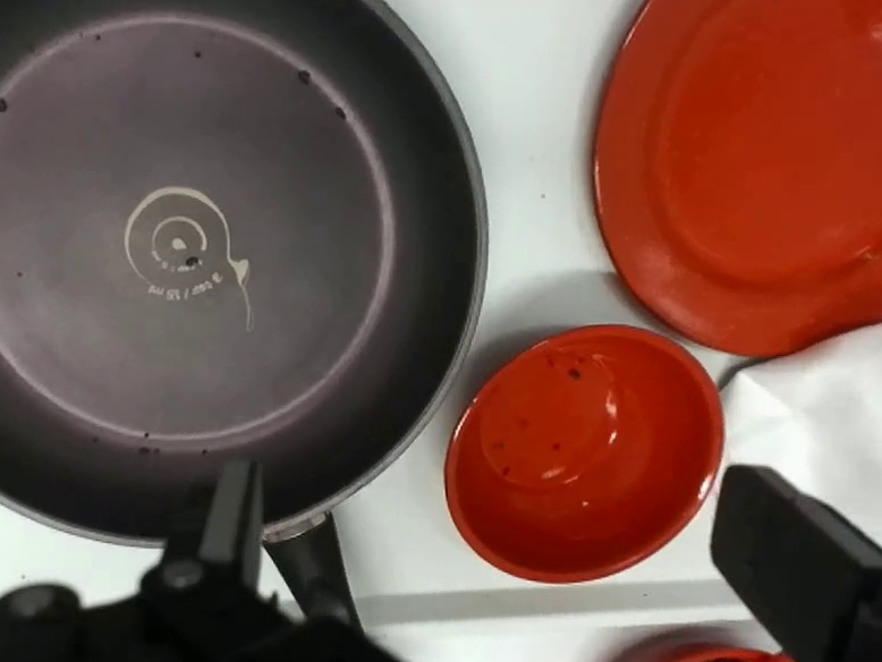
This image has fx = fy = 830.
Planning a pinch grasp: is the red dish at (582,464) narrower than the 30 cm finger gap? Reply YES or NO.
YES
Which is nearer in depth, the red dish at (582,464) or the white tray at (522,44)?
Between the white tray at (522,44) and the red dish at (582,464), the nearer to the camera turns out to be the white tray.
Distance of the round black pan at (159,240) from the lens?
In camera coordinates, the round black pan at (159,240) has a depth of 45.9 cm.
